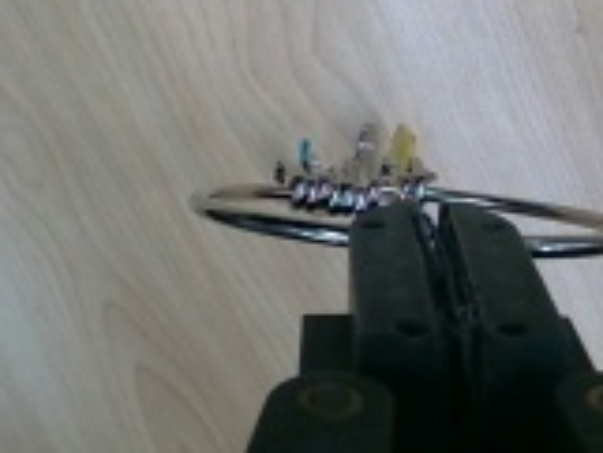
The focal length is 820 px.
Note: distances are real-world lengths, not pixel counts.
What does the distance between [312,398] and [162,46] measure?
25.6cm

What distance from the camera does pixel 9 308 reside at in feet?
1.058

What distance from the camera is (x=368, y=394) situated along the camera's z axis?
7.3 centimetres

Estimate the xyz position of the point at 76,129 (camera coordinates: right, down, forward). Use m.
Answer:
(-0.084, -0.037, 0.313)

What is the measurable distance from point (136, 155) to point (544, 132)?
0.158 meters

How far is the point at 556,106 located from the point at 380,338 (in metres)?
0.256

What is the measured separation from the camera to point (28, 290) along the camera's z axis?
1.055 feet

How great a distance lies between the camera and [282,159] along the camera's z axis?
0.316 metres

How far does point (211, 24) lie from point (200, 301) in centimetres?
10.7

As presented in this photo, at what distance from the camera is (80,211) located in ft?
1.042

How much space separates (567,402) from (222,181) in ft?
0.839

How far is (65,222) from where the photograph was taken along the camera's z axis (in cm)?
31.8

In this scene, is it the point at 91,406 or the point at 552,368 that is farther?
the point at 91,406

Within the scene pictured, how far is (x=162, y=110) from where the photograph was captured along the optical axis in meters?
0.313

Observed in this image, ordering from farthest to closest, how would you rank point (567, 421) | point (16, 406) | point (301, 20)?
point (16, 406), point (301, 20), point (567, 421)

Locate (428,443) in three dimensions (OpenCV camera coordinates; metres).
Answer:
(0.012, 0.021, 0.078)

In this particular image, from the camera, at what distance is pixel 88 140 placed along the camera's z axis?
1.030 feet

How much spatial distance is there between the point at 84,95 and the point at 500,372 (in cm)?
26.3

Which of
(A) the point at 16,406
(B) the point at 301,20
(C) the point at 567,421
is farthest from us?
(A) the point at 16,406

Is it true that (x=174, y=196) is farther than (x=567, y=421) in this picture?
Yes

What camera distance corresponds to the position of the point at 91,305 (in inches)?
12.70

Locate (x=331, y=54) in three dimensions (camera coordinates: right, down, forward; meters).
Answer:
(0.012, -0.066, 0.309)
